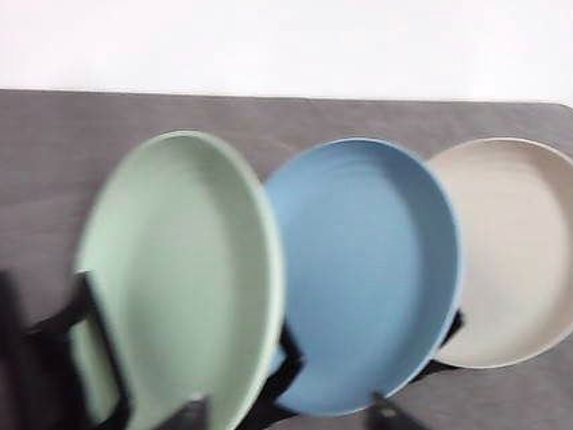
Prompt: If the robot was trying to centre the green plate near (178, 250), did its aim overshoot to the right?
Response: yes

Prompt: Does a leftward nudge carry the green plate near (178, 250) toward the centre or away from the centre of the image?
Response: away from the centre

